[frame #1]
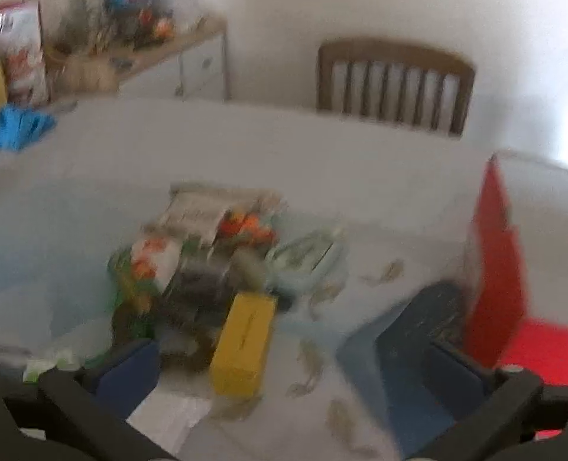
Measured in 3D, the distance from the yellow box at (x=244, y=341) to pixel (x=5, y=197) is 42.3 centimeters.
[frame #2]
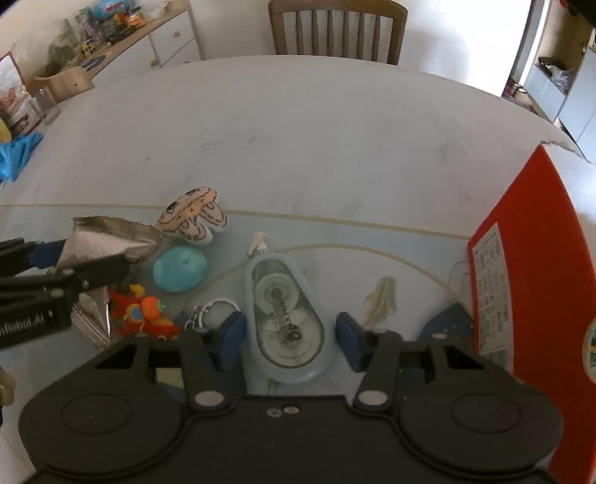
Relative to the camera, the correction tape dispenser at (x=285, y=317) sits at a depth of 14.2 centimeters.
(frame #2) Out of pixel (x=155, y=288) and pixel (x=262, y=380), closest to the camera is pixel (x=262, y=380).
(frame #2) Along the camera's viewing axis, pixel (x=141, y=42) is 52.6 centimeters out.
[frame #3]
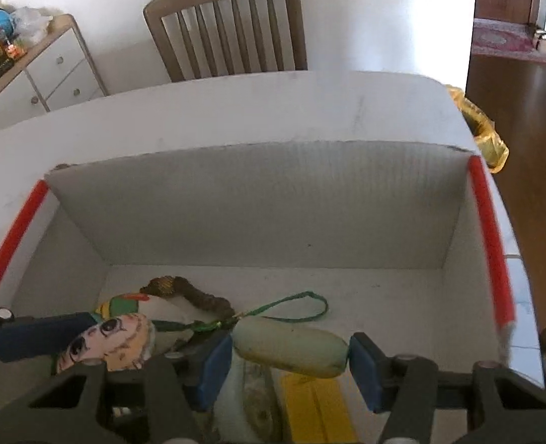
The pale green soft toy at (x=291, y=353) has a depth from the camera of 13.3 centimeters.
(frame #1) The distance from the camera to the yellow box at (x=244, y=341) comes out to 28.7 centimeters.
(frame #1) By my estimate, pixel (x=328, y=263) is 38.7 centimeters from the camera.
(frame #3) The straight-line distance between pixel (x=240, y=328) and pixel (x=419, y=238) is 13.7 centimeters.
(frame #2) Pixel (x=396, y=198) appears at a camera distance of 21.0 centimeters.
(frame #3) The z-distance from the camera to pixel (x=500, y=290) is 12.3 centimeters.
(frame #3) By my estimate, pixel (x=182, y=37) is 101.5 centimeters from the camera.
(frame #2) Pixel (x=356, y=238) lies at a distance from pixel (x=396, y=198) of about 5.3 centimeters.
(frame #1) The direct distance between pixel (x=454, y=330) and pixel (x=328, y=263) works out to 12.4 centimeters.
